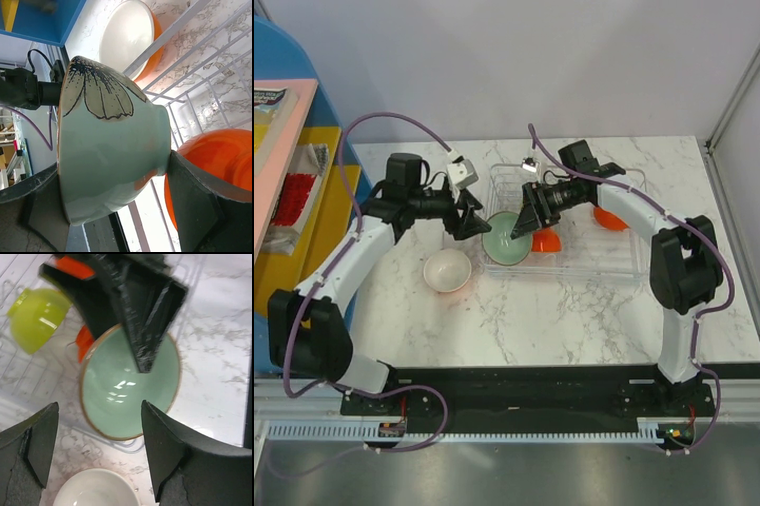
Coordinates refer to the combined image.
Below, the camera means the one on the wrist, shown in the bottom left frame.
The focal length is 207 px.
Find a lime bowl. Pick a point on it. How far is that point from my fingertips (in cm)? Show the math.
Where the fingertips would meet: at (99, 406), depth ≈ 14.9 cm
Lime bowl: at (37, 317), depth ≈ 28.6 cm
Ahead = object depth - fingertip depth = 28.6 - 14.9 = 13.7 cm
Right of the fingertips ≈ -8.7 cm
Down from the fingertips ≈ -10.6 cm
Straight-line distance = sqrt(ahead^2 + right^2 + down^2) = sqrt(13.7^2 + (-8.7)^2 + (-10.6)^2) = 19.4 cm
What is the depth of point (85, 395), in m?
0.183
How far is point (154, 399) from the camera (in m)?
0.230
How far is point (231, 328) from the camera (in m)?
0.436
